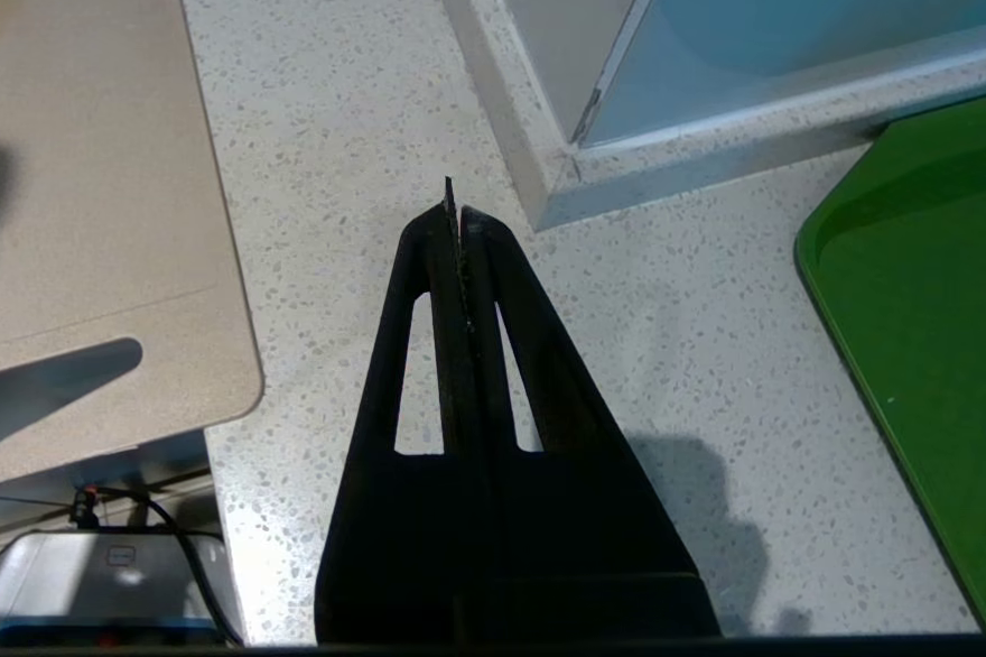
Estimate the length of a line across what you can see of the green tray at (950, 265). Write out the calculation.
Actual size ≈ 20.5 cm
Edges: (950, 107), (950, 558)
Size in pixels = 558 - 107 = 451 px
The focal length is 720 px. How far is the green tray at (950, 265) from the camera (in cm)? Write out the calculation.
Depth = focal length · actual size / size in pixels = 720 · 20.5 / 451 = 32.7 cm
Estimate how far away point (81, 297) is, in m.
0.315
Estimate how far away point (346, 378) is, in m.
0.306
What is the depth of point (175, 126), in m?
0.339
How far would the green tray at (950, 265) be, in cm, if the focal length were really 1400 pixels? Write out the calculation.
Depth = focal length · actual size / size in pixels = 1400 · 20.5 / 451 = 63.6 cm
